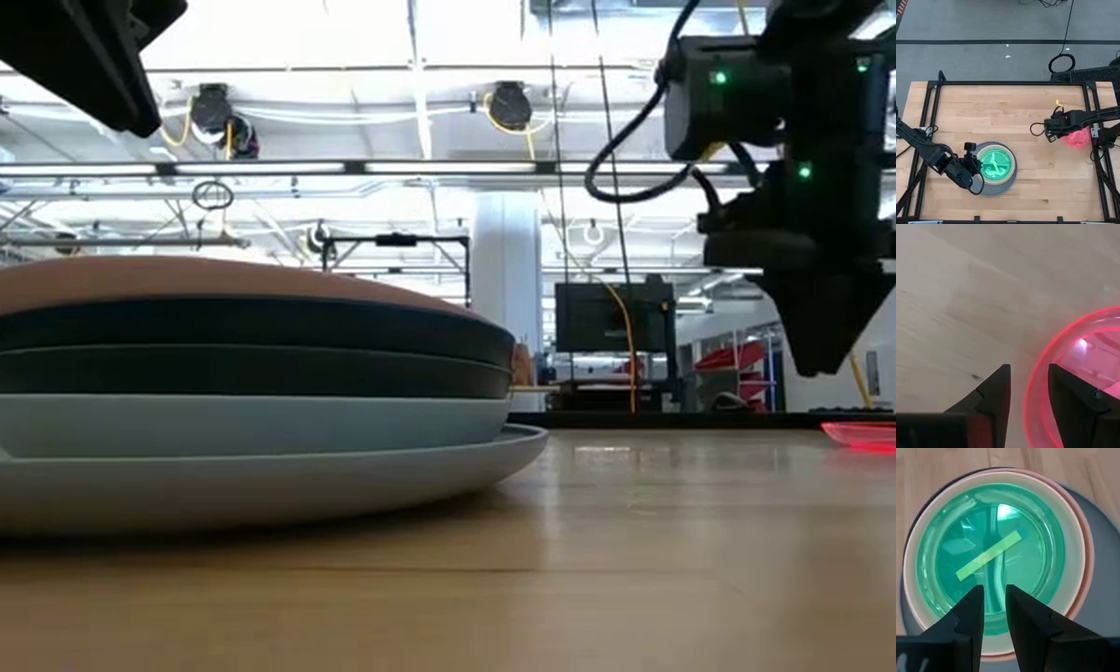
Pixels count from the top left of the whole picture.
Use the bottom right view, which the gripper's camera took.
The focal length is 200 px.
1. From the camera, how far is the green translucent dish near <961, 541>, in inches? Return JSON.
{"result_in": 8.7}
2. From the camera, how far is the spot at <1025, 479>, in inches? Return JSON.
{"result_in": 8.2}
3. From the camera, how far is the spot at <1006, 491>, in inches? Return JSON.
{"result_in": 8.5}
